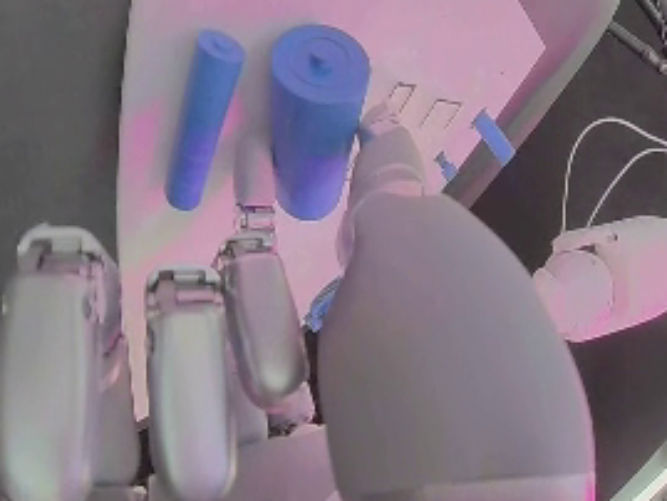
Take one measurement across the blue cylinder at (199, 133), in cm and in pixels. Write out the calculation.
Real size ≈ 4.9 cm
Edges: (180, 209), (224, 36)
Size in the image = √((224 − 180)² + (209 − 36)²) = 179 px
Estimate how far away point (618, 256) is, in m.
0.308
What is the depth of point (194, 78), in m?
0.084
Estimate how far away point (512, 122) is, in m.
0.433
